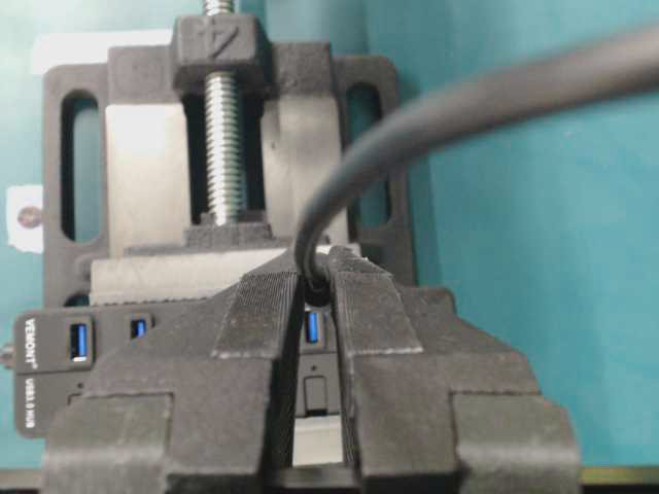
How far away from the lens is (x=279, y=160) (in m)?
0.282

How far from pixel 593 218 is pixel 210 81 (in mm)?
192

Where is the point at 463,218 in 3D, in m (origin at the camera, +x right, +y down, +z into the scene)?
(0.066, -0.017, 0.318)

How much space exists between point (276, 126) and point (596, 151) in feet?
0.528

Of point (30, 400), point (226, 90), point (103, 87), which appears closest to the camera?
point (30, 400)

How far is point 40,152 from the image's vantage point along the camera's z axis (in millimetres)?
302

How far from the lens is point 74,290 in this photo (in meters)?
0.283

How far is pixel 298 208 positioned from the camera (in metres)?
0.279

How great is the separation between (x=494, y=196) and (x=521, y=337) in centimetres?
6.8

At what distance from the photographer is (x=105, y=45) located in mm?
312

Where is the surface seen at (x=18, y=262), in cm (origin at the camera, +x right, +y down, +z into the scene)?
(-13.5, 0.4, 29.4)

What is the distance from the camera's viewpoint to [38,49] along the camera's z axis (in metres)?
0.309

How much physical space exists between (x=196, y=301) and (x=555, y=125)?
199mm

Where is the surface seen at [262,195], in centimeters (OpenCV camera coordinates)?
(-2.8, -2.7, 30.0)

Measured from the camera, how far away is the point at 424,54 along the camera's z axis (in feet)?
1.080

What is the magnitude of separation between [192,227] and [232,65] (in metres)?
0.068

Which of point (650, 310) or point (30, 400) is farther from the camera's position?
point (650, 310)

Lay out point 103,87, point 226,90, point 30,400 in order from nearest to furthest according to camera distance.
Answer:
1. point 30,400
2. point 226,90
3. point 103,87

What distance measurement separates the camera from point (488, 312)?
0.312m

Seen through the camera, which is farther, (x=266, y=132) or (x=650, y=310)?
(x=650, y=310)

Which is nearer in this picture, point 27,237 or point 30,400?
point 30,400

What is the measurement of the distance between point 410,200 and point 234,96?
9.5 centimetres

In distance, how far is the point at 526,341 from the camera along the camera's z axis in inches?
12.26
